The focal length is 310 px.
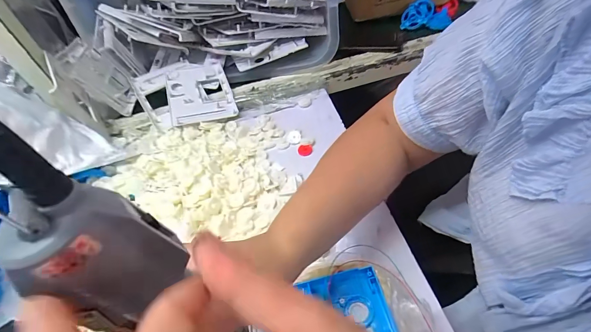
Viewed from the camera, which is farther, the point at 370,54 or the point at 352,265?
the point at 370,54

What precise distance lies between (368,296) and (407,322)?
44 mm

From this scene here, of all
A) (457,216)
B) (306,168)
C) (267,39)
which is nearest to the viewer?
(457,216)

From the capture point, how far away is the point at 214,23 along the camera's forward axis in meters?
0.620

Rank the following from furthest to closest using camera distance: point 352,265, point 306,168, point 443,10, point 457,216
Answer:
1. point 443,10
2. point 306,168
3. point 457,216
4. point 352,265

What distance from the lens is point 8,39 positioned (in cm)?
44.7

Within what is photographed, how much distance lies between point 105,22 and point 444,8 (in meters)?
0.707

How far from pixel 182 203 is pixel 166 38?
1.189 feet

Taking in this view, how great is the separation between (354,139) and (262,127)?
26.1 cm

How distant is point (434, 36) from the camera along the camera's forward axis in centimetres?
66.4

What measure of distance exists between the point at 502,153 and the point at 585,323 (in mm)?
133

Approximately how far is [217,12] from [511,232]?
56.7cm

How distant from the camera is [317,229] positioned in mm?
250

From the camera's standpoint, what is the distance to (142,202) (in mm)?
438

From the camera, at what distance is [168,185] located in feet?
1.516

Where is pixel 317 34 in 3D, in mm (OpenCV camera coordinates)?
(45, -266, 633)

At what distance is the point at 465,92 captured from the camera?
0.267m

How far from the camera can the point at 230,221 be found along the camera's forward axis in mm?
438

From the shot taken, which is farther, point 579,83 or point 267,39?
point 267,39

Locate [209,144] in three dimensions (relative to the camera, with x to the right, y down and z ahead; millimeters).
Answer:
(-151, -39, 552)

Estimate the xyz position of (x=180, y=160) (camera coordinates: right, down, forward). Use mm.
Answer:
(-184, -9, 505)

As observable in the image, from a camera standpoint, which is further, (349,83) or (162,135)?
(349,83)

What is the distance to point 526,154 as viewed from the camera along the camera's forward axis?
24.8 cm
